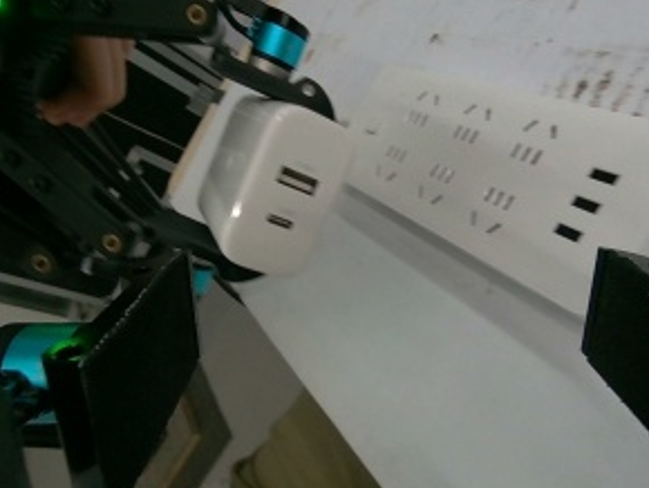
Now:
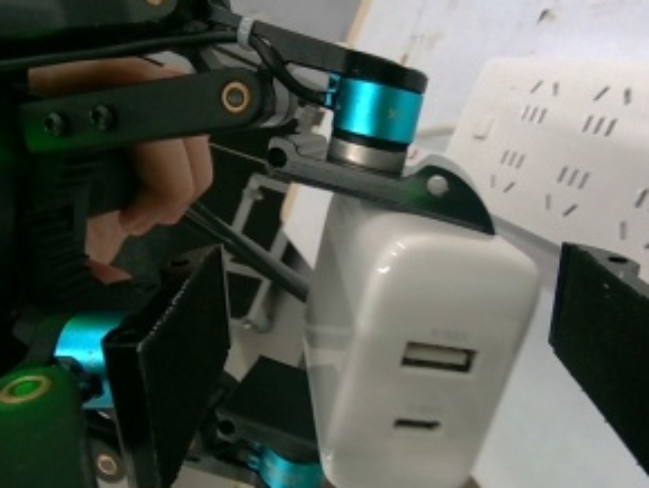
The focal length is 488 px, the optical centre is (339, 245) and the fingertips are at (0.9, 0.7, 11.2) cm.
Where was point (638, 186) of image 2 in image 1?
[488, 185]
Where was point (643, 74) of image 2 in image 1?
[501, 100]
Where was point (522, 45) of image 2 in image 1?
[414, 60]
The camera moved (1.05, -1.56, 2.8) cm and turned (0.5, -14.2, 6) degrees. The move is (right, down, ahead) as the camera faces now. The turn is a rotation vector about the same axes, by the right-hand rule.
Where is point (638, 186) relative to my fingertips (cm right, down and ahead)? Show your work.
In image 1: (488, 185)
Lens distortion: small
With the camera's turn undone = (488, 185) rotated by (-0.5, 14.2, -6) degrees = (626, 159)
Disparity in y = 159 - 186 = -27 px
Pixels from centre = 159 - 245 = -86 px
Depth = (focal length * move down - pixels from centre * move ahead) / disparity = (488 * (-1.56) - (-86) * 2.8) / (-27) = (-761.28 - (-240.8)) / (-27) = -520.48 / (-27) = 19.3 cm
Right of the camera = (x - centre x) * depth / focal length = (638 - 339) * 19.3 / 488 = 11.8 cm
Down from the camera = (y - centre y) * depth / focal length = (186 - 245) * 19.3 / 488 = -2.3 cm
Offset = (right, down, depth) - fingertips = (11.8, -2.3, 19.3) - (0.9, 0.7, 11.2) = (10.9, -3.0, 8.1) cm
Is that point where the fingertips would close? no
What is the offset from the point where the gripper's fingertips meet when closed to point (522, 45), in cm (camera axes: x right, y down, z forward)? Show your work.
In image 1: (414, 60)
Lens distortion: small
With the camera's turn undone = (414, 60) rotated by (-0.5, 14.2, -6) degrees = (523, 39)
Disparity in y = 39 - 45 = -6 px, too small to triangulate
Estimated depth: about 31.6 cm
Right of the camera = (x - centre x) * depth / focal length = (522 - 339) * 31.6 / 488 = 11.8 cm
Down from the camera = (y - centre y) * depth / focal length = (45 - 245) * 31.6 / 488 = -13.0 cm
Offset = (right, down, depth) - fingertips = (11.8, -13.0, 31.6) - (0.9, 0.7, 11.2) = (10.9, -13.7, 20.4) cm
Is that point where the fingertips would close? no
